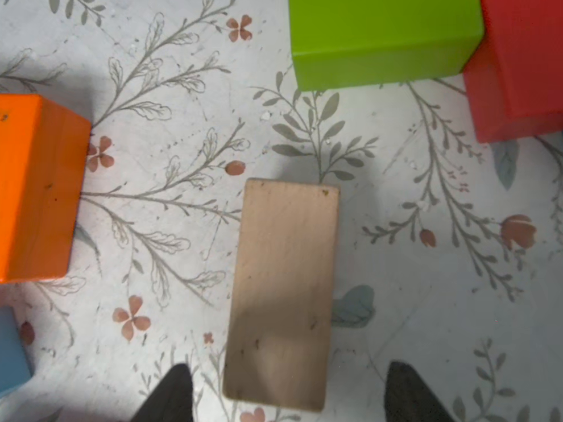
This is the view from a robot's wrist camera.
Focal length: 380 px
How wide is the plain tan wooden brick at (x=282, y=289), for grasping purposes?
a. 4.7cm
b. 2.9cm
b. 2.9cm
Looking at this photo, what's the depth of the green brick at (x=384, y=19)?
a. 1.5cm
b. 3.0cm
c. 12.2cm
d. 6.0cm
c. 12.2cm
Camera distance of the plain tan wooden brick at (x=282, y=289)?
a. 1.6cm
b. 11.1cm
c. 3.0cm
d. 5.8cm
b. 11.1cm
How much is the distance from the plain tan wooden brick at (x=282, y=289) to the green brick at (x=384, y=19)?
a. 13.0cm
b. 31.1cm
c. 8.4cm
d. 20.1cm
c. 8.4cm
